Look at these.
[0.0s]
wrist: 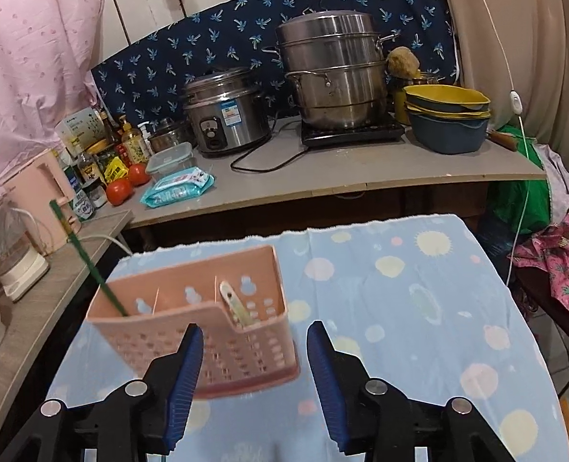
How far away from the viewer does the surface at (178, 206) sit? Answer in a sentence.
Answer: The surface at (178, 206) lies at roughly 27 inches from the camera.
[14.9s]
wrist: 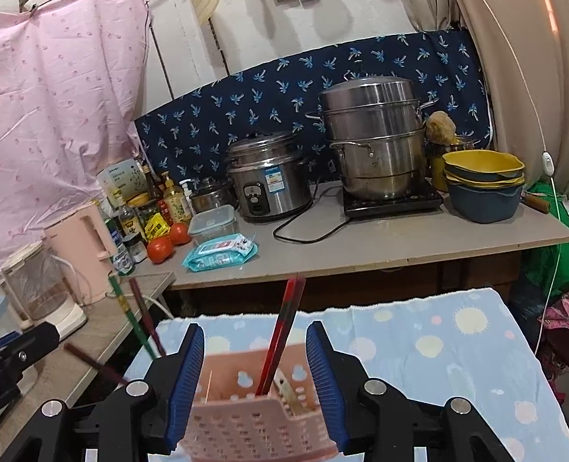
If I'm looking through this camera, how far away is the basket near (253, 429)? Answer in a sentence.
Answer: The image puts the basket near (253, 429) at a depth of 9 inches.
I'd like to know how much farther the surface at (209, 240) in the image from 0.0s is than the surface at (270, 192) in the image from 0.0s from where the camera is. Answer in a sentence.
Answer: The extra depth of the surface at (209, 240) in the image from 0.0s over the surface at (270, 192) in the image from 0.0s is 7 inches.
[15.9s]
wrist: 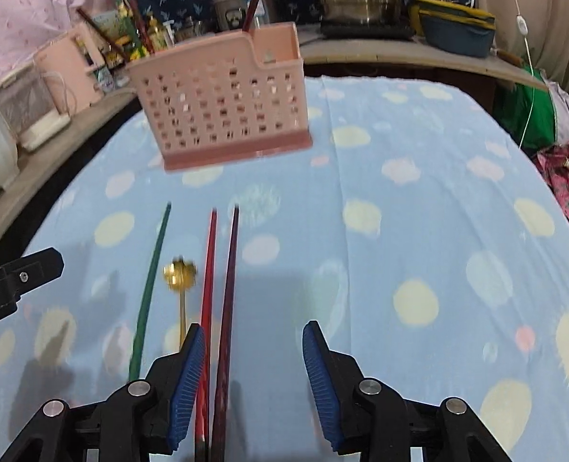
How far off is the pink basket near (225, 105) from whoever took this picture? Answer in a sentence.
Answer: Along the camera's viewing axis, the pink basket near (225, 105) is 12 inches out.
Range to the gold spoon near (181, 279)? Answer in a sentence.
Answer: In camera coordinates, the gold spoon near (181, 279) has a depth of 9 inches.
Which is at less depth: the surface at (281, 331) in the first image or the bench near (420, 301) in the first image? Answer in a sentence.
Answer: Out of the surface at (281, 331) in the first image and the bench near (420, 301) in the first image, closest to the camera is the surface at (281, 331) in the first image.
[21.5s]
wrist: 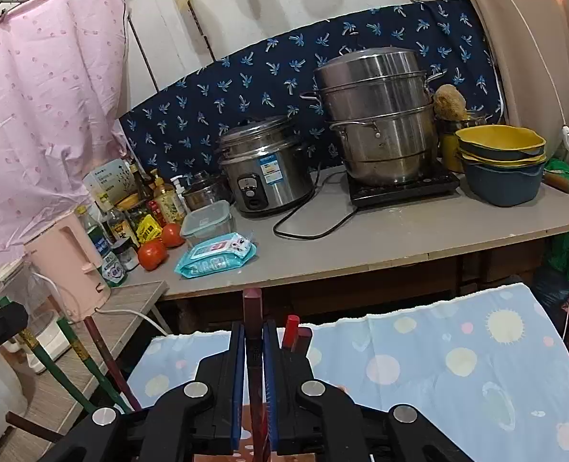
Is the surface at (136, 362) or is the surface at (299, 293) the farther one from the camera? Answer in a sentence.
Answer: Out of the surface at (136, 362) and the surface at (299, 293), the one further from the camera is the surface at (299, 293).
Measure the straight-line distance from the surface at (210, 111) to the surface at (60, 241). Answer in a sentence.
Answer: Going straight from the surface at (210, 111) to the surface at (60, 241) covers 28 inches.
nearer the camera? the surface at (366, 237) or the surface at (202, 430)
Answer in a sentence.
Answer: Of the surface at (202, 430) and the surface at (366, 237), the one nearer the lens is the surface at (202, 430).
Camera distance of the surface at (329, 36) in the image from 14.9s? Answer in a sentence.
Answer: The distance between the lens and the surface at (329, 36) in the image from 14.9s is 40 inches.
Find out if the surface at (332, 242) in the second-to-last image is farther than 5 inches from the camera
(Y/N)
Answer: Y.
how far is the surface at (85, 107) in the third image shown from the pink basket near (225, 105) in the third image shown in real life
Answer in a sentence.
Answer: A string stretched from the pink basket near (225, 105) in the third image shown to the surface at (85, 107) in the third image shown would measure 25 inches.
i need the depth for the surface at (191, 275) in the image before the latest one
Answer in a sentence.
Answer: The surface at (191, 275) in the image before the latest one is at a depth of 9 inches.
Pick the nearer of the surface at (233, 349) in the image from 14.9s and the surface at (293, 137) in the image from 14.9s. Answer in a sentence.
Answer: Of the surface at (233, 349) in the image from 14.9s and the surface at (293, 137) in the image from 14.9s, nearest the camera position is the surface at (233, 349) in the image from 14.9s.
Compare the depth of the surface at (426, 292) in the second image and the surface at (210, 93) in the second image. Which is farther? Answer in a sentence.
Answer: Comparing the surface at (426, 292) in the second image with the surface at (210, 93) in the second image, the object at greater depth is the surface at (210, 93) in the second image.
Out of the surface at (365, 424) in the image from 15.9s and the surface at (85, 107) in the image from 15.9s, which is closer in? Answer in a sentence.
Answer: In the depth comparison of the surface at (365, 424) in the image from 15.9s and the surface at (85, 107) in the image from 15.9s, the closer one is the surface at (365, 424) in the image from 15.9s.
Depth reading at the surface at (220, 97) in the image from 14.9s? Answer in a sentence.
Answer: The distance from the camera to the surface at (220, 97) in the image from 14.9s is 42 inches.
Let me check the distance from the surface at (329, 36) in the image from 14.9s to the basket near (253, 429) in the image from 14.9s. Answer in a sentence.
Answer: The segment joining the surface at (329, 36) in the image from 14.9s and the basket near (253, 429) in the image from 14.9s has a length of 50 inches.
